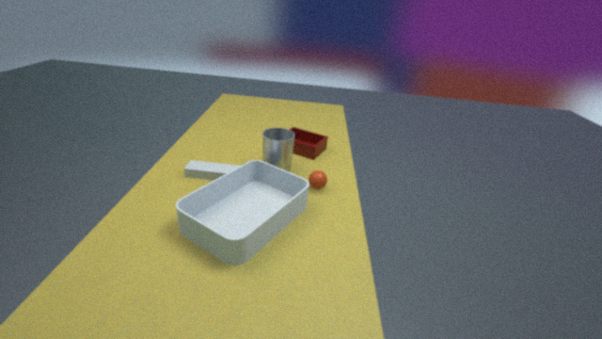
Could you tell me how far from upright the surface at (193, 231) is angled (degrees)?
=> around 0°
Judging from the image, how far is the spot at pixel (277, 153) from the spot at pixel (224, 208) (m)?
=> around 0.226 m
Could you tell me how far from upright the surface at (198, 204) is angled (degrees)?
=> around 0°
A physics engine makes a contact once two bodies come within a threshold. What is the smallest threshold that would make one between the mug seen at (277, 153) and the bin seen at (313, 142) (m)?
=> around 0.046 m
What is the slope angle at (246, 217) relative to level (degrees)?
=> around 0°
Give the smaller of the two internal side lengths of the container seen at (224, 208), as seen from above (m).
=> around 0.192 m
